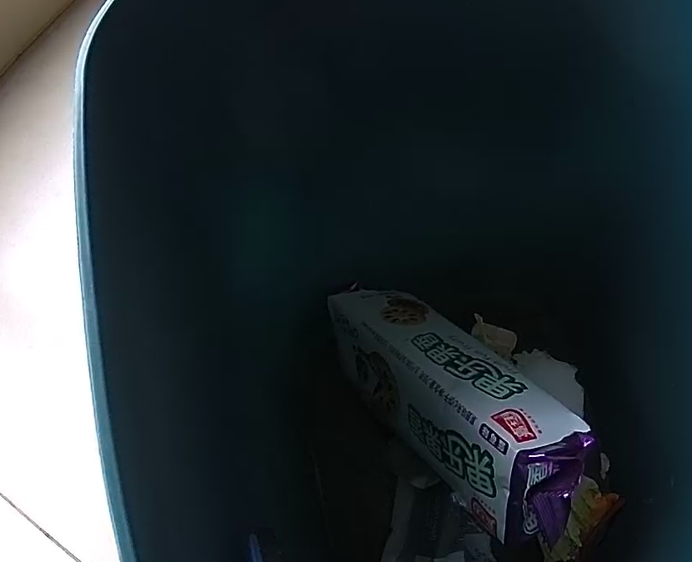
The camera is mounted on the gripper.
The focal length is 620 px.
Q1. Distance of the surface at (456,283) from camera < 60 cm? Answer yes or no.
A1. Yes

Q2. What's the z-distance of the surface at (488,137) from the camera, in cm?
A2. 26.0 cm

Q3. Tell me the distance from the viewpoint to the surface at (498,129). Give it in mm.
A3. 257 mm

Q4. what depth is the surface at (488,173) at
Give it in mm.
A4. 277 mm

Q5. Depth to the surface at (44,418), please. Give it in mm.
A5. 369 mm

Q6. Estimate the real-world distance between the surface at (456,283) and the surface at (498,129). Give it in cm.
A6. 10.2 cm

